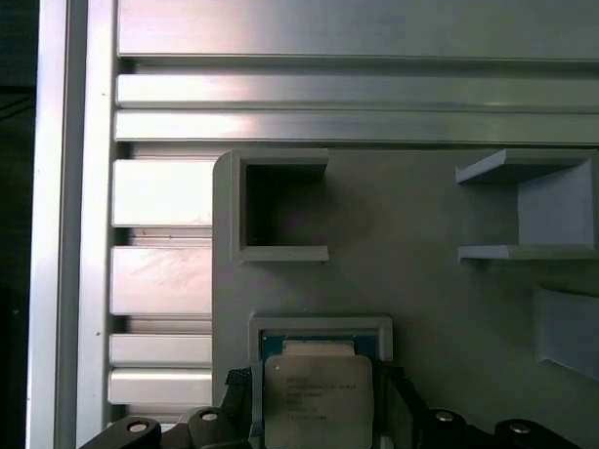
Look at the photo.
Work out which of the surface at (17,84) and the surface at (570,257) is closer to the camera.
A: the surface at (570,257) B: the surface at (17,84)
A: the surface at (570,257)
Work out which of the surface at (13,137) and the surface at (56,413) is closer to the camera.
A: the surface at (56,413) B: the surface at (13,137)
A: the surface at (56,413)
Work out which of the surface at (42,47) and the surface at (26,216) is closer to the camera.
A: the surface at (42,47) B: the surface at (26,216)
A: the surface at (42,47)
Camera distance of the surface at (31,280)?
A: 3.8 cm B: 17.3 cm C: 36.9 cm D: 8.1 cm
B: 17.3 cm
